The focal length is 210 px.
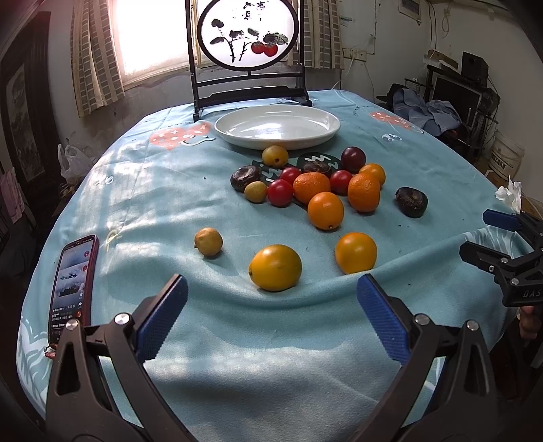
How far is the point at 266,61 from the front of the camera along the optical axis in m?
0.507

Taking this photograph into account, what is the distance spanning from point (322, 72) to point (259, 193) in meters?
1.239

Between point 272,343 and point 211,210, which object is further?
point 211,210

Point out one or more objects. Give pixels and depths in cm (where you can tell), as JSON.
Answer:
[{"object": "empty white oval dish", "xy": [277, 125], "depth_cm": 43.9}, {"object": "red-cased phone", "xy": [73, 282]}, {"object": "round painted persimmon screen", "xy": [248, 32]}, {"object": "pale blue tablecloth", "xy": [142, 190], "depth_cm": 28.1}, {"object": "large yellow-orange citrus fruit", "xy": [275, 267], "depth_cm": 15.1}]

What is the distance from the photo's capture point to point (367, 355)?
10.7 centimetres

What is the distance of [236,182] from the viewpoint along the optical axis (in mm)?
266

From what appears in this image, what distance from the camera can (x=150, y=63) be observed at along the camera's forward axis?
32.42 inches

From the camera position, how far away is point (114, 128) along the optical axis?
977 millimetres

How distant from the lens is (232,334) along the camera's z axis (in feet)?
0.453

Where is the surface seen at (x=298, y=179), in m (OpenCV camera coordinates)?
(0.031, -0.042, 0.239)

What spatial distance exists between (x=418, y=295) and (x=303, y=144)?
26.7cm

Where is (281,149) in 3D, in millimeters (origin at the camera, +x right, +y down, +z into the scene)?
(14, -99, 302)

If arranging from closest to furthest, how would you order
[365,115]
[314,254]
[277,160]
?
[314,254] < [277,160] < [365,115]

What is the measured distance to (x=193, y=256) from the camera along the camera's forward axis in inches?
7.51

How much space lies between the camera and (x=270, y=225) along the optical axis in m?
0.225

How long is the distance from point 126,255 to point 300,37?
0.706m

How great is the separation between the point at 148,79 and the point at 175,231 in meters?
1.222

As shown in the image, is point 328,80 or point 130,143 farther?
point 328,80
